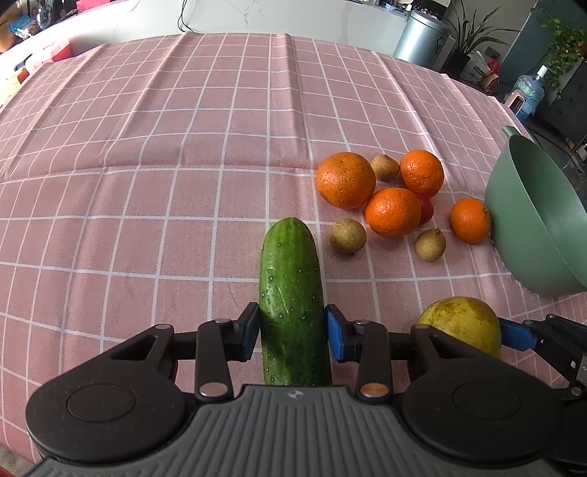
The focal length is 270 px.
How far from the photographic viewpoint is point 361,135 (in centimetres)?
27.1

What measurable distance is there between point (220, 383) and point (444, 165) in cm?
31.1

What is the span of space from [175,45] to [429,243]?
44.8 centimetres

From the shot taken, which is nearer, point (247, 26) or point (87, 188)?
point (87, 188)

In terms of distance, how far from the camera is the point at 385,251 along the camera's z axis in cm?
21.1

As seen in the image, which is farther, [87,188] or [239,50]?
[239,50]

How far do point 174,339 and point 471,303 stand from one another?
16.4cm

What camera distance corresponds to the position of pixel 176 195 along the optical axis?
0.201 meters

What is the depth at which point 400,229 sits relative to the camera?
0.192 metres

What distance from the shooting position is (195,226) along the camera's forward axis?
7.60 inches

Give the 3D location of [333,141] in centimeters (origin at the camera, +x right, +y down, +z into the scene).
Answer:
(3.9, -10.2, 25.5)

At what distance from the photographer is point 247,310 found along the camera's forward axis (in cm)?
13.3

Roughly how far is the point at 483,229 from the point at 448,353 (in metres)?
0.186

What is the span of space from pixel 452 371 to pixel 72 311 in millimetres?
223

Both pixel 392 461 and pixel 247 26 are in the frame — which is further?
pixel 247 26

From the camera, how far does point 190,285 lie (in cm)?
17.4

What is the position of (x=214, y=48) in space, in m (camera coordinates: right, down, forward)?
(-0.123, -0.300, 0.326)

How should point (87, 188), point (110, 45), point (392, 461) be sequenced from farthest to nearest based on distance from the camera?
point (110, 45), point (87, 188), point (392, 461)

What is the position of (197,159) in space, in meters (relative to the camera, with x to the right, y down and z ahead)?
(-0.084, -0.075, 0.219)

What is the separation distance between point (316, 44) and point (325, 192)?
35.4cm

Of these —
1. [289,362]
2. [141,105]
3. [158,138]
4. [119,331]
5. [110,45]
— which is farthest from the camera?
[110,45]

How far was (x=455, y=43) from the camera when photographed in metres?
1.307

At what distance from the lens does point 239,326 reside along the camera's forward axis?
10.8cm
